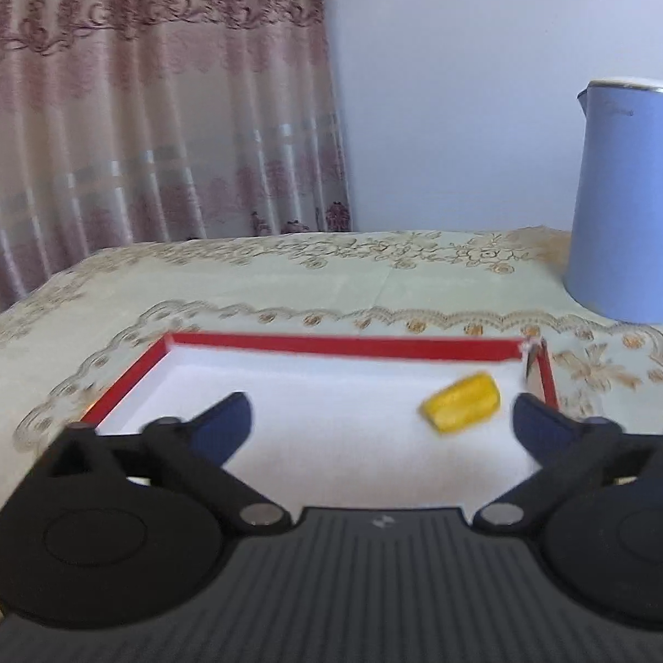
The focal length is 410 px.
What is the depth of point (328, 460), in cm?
24.5
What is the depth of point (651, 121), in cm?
27.6
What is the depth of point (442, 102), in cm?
108.8
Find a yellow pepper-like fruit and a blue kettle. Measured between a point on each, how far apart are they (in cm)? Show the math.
Yellow pepper-like fruit: pixel (469, 400), depth ≈ 25.1 cm
Blue kettle: pixel (640, 251), depth ≈ 32.6 cm
Gap in the image plane ≈ 21.4 cm
Depth gap = 32.6 - 25.1 = 7.5 cm
Distance = √(gap in the image plane² + depth gap²) = √(21.4² + 7.5²) = 22.7 cm
